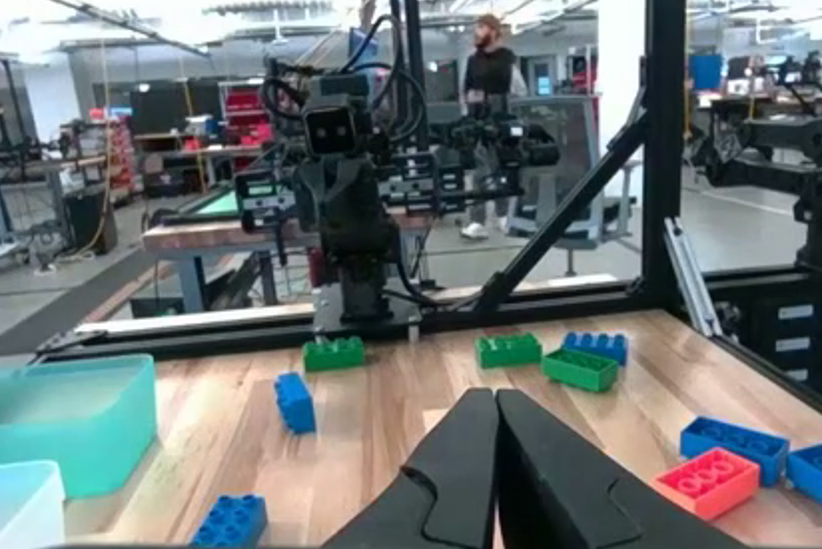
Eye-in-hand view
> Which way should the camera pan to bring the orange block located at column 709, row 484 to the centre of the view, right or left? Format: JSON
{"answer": "right"}
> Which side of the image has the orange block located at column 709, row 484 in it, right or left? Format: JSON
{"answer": "right"}
